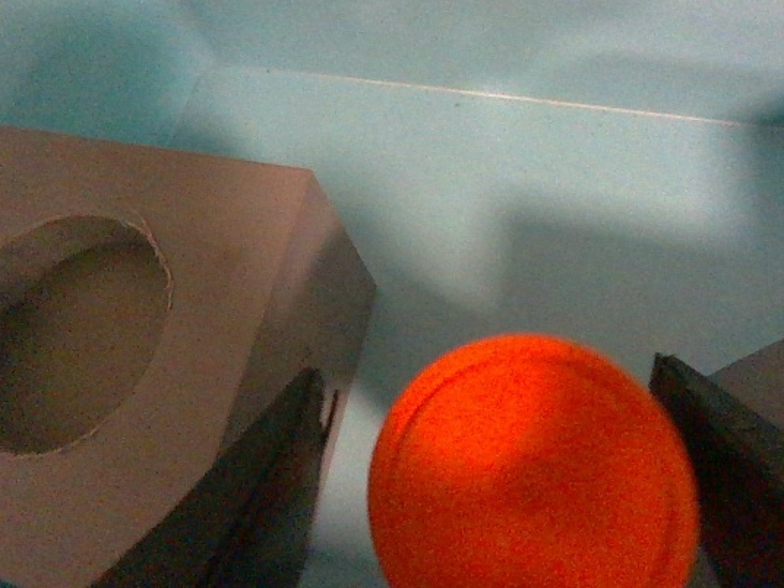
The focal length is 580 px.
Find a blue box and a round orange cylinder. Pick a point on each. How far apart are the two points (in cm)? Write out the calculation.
Blue box: at (458, 3), depth ≈ 20.6 cm
Round orange cylinder: at (534, 465), depth ≈ 8.1 cm
Difference across the image ≈ 11.6 cm
Depth difference = 20.6 - 8.1 = 12.5 cm
Distance = sqrt(difference across the image^2 + depth difference^2) = sqrt(11.6^2 + 12.5^2) = 17.1 cm
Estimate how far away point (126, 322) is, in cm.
13.0
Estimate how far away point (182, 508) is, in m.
0.068
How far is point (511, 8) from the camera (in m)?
0.202
